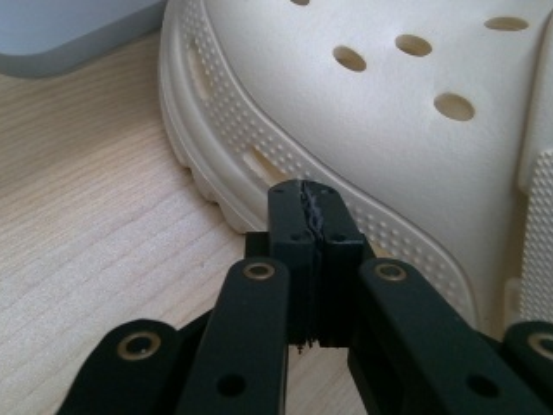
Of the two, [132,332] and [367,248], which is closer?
[132,332]

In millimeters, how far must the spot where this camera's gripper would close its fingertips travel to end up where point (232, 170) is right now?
24

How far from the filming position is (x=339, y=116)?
3.72 inches

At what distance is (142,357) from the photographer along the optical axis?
0.184 feet

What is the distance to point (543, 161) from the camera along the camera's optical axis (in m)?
0.07

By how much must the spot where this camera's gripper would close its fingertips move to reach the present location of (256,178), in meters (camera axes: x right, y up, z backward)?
(-0.012, 0.011, -0.001)

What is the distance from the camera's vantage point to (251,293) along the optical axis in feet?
0.22

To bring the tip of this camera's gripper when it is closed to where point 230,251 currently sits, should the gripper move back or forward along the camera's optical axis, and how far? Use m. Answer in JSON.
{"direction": "forward", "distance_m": 0.022}

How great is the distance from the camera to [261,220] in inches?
4.69

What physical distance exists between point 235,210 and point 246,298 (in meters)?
0.06

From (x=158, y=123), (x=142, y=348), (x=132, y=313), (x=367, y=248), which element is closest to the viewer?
(x=142, y=348)

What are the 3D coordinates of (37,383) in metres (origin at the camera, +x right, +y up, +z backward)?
(-0.069, -0.051, -0.105)

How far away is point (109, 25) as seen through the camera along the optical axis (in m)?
0.14

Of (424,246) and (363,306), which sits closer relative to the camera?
(363,306)

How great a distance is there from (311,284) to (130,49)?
0.416ft

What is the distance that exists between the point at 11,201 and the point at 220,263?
0.07 m

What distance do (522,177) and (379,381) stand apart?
51 millimetres

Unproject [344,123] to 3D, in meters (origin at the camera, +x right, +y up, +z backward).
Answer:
(0.017, 0.021, -0.094)

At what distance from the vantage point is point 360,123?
9.3 cm

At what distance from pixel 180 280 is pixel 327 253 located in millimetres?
66

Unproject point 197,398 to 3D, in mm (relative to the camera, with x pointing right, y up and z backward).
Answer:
(-10, -24, -47)

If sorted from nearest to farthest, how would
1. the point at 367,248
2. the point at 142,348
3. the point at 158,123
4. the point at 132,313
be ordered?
the point at 142,348
the point at 367,248
the point at 132,313
the point at 158,123

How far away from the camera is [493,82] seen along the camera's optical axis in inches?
3.42

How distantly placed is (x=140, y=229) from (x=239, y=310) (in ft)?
0.26

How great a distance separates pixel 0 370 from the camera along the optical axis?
10.4 cm

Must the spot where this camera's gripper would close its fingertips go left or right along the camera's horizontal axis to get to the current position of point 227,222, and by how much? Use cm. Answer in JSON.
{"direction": "left", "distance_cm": 2.4}
